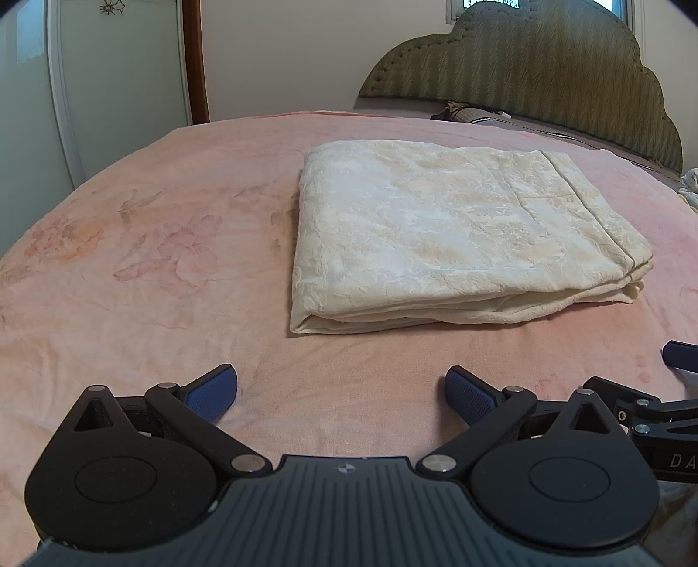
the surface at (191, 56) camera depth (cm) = 113.7
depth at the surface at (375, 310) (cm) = 15.7
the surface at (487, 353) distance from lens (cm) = 16.0
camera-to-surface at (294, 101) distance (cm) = 133.3
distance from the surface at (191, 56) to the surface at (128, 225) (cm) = 150.7
